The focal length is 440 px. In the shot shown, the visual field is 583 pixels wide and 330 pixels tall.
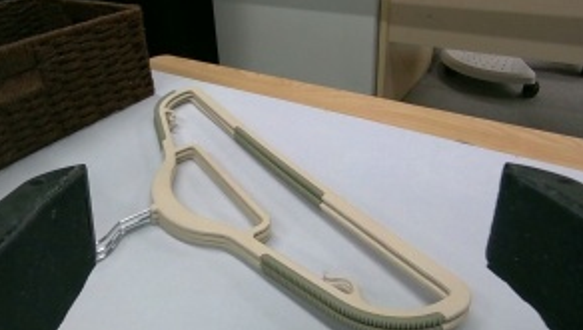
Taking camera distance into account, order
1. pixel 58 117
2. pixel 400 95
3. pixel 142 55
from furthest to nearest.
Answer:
pixel 400 95, pixel 142 55, pixel 58 117

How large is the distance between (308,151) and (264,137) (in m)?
0.056

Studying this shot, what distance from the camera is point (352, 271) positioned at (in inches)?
12.25

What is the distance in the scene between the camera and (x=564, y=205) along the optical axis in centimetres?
8.2

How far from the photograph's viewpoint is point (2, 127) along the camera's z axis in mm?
424

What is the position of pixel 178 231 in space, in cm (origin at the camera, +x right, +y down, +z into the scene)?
(-9.2, 5.4, 34.9)

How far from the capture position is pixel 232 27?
1704 mm

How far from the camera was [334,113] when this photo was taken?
0.507m

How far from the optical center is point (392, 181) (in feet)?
1.295

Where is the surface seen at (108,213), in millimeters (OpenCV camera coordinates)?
(-163, 43, 375)

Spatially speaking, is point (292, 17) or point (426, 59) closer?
point (292, 17)

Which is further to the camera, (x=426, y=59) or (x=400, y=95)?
(x=426, y=59)

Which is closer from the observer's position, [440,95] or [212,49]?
[212,49]

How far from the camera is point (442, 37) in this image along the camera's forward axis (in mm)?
1454

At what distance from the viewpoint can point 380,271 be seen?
0.310 m

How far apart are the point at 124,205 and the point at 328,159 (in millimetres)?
197

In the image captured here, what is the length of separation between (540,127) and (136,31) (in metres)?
1.522

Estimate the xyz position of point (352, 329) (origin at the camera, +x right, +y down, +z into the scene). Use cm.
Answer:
(3.6, 10.0, 27.2)

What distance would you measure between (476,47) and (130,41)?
120.2cm

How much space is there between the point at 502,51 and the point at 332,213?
1251 mm

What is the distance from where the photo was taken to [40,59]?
0.437 m

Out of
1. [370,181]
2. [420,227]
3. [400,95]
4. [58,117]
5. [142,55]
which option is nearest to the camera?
[420,227]

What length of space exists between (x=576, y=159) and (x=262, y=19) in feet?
4.513
